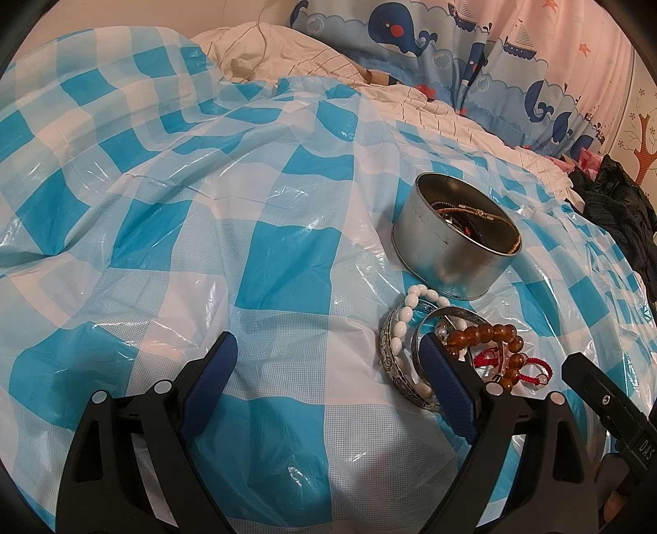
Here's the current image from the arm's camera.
Operator: From where this photo was taken, how far away is point column 206, row 125? Use a full sentence.
Robot: The distance from the camera to point column 206, row 125 comes out to 0.171 m.
Operator: How far is point column 206, row 125 from point column 312, row 71? Answer in a sentence.
Robot: The estimated distance from point column 312, row 71 to point column 206, row 125 is 0.490 m.
Operator: What's the distance to point column 144, row 113 from the camera position? Answer in a sentence.
Robot: The estimated depth of point column 144, row 113 from the camera is 0.151 m.
Operator: Estimate the camera's range to point column 312, row 71. Answer in a sentence.
Robot: From the lens, point column 312, row 71 is about 0.491 m away.
Operator: Report the depth value at point column 126, row 139. Answer in a sentence.
Robot: The picture puts point column 126, row 139 at a depth of 0.135 m.
Operator: Which has more distance from the camera: point column 296, row 295 or point column 283, row 192? Answer in a sentence.
Robot: For point column 283, row 192 versus point column 296, row 295, the deeper object is point column 283, row 192.
